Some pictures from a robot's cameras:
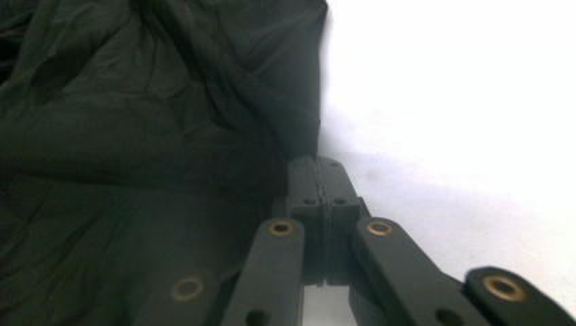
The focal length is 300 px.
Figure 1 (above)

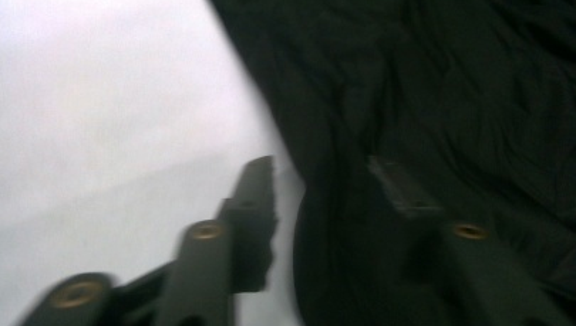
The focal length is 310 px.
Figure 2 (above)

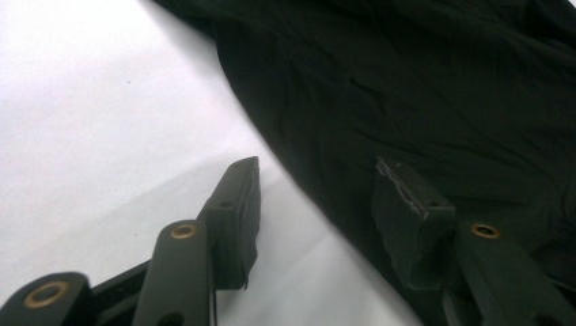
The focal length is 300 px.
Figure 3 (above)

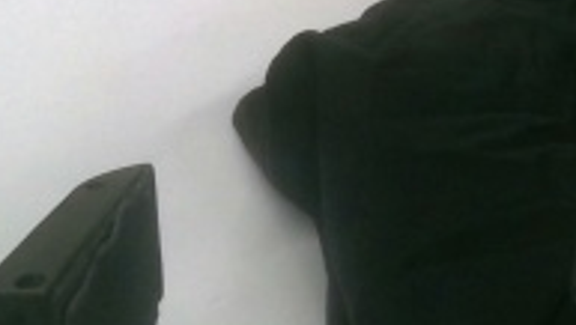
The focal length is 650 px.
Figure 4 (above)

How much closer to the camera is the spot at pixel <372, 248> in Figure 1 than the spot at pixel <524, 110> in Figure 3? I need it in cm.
10.4
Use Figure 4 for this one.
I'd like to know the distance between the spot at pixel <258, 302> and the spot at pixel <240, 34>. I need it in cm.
12.4
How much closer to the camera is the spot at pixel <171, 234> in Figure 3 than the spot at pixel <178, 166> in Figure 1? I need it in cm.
7.4
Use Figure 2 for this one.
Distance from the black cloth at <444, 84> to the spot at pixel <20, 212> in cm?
19.9
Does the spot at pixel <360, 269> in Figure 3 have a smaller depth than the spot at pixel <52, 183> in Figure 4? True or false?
true
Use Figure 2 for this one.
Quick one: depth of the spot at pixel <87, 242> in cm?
10.0
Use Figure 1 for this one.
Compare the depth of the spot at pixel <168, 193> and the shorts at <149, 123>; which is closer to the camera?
spot at pixel <168, 193>
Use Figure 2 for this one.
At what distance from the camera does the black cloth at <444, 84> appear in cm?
17.4
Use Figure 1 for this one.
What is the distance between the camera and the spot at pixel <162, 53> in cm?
18.3
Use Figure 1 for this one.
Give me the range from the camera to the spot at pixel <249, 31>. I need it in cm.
17.1
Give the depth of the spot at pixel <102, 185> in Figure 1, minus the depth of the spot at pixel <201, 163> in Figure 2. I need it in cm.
2.6
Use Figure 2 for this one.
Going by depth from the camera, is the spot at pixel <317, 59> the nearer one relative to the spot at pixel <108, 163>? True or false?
false
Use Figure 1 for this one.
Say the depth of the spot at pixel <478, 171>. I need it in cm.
11.4
